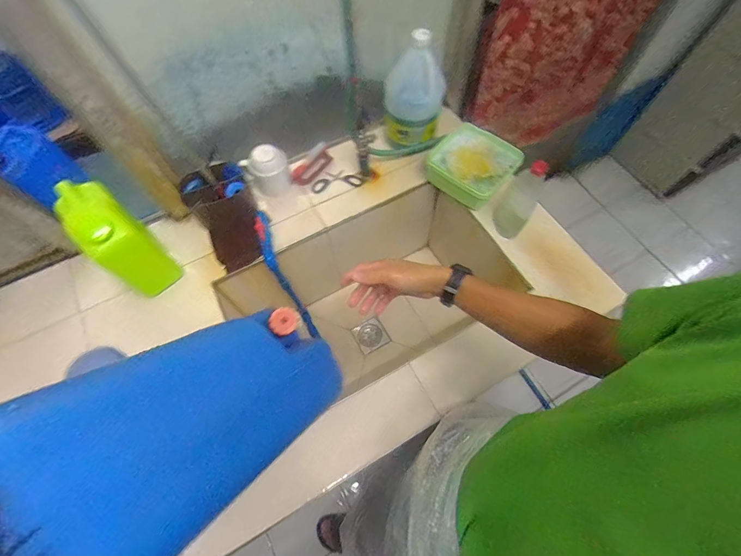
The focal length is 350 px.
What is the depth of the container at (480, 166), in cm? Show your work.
Edges: (437, 143), (502, 187)
Actual span ≈ 20.7 cm
Apparent span = √((502 − 437)² + (187 − 143)²) = 78 px
Depth = focal length × actual span / apparent span = 350 × 20.7 / 78 = 92.9 cm
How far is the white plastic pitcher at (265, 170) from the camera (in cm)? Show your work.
Edges: (254, 147), (286, 192)
Actual span ≈ 14.2 cm
Apparent span = √((286 − 254)² + (192 − 147)²) = 55 px
Depth = focal length × actual span / apparent span = 350 × 14.2 / 55 = 90.4 cm
